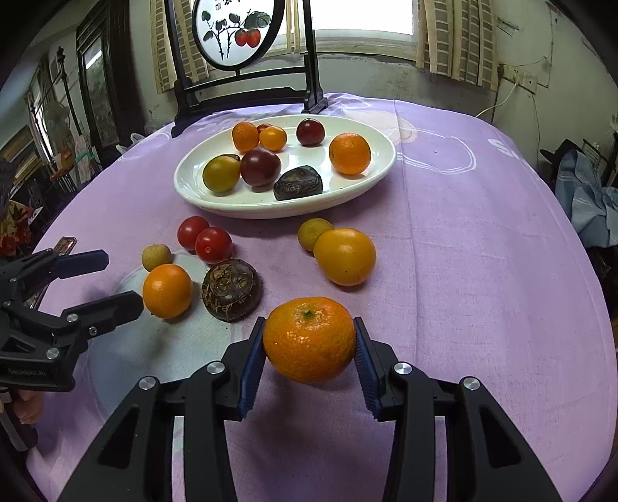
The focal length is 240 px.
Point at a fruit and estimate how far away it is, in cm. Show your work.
Pixel: (344, 253)
Opposite edges: (330, 229), (363, 281)
Size in pixels = √((363 − 330)² + (281 − 229)²) = 62 px
True size ≈ 3.9 cm
Depth = focal length × true size ÷ size in pixels = 240 × 3.9 ÷ 62 = 15.1 cm
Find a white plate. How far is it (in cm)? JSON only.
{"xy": [273, 208], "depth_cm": 16.6}
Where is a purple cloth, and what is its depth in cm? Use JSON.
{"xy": [483, 283], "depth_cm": 14.6}
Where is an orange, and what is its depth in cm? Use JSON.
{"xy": [309, 337], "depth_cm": 9.3}
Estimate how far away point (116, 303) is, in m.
0.10
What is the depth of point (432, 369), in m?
0.12
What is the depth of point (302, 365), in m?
0.09
